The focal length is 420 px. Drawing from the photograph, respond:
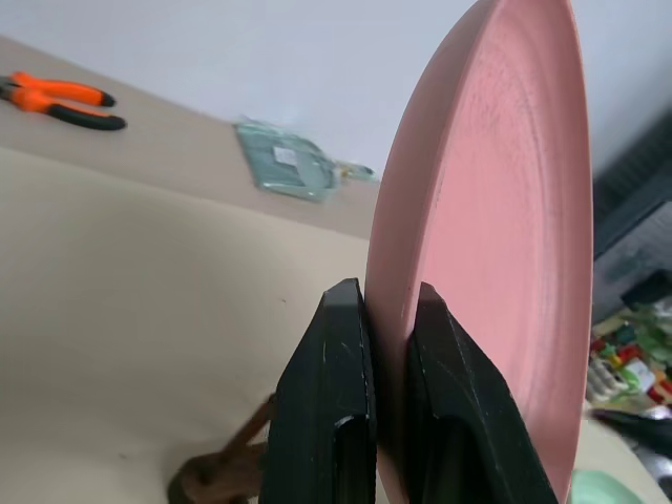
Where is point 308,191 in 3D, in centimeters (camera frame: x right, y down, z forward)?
(-3.7, -8.2, 55.0)

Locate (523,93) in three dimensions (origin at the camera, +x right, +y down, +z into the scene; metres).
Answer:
(0.078, -0.067, 0.173)

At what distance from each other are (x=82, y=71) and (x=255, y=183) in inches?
8.84

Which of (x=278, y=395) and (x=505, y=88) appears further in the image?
(x=505, y=88)

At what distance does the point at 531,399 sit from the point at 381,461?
6.46 inches

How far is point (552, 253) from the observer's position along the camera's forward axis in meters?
0.223

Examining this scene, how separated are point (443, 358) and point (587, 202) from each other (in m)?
0.196

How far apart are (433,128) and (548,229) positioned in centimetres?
17.4

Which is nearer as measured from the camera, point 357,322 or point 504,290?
point 357,322

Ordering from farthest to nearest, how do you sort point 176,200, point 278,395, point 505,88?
1. point 176,200
2. point 505,88
3. point 278,395

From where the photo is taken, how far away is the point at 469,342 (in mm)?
68

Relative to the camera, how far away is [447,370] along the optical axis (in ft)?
0.207

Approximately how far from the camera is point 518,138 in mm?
181

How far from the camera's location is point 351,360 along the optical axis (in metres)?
0.064

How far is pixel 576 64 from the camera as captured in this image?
0.174 m

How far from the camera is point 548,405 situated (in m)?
0.204

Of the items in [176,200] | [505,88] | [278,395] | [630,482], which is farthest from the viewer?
[630,482]

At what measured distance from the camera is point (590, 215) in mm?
218

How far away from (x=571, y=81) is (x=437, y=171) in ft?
0.509

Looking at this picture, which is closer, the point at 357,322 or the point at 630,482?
the point at 357,322

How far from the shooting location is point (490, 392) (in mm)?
61

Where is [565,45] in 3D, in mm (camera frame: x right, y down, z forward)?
(92, -84, 165)

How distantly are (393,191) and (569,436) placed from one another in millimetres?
186
